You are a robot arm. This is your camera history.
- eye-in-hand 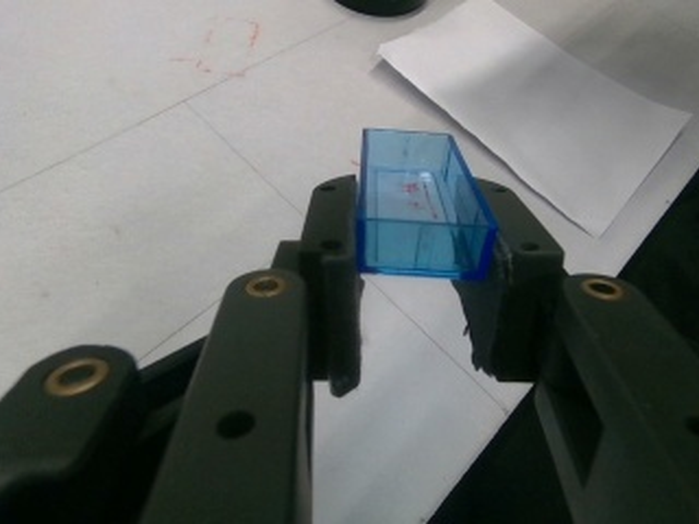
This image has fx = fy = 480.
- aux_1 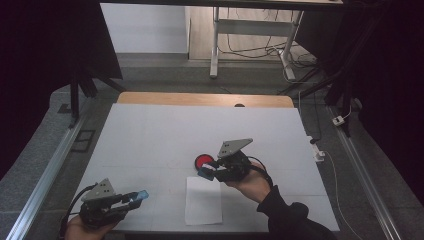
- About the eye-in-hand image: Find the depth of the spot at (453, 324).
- 7.5 in
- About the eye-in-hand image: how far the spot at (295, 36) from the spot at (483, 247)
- 8.4 in
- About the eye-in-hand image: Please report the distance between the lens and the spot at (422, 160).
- 5.2 in
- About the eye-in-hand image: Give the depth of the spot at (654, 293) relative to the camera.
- 9.1 in
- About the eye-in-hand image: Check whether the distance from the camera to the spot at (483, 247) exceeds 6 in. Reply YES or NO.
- NO
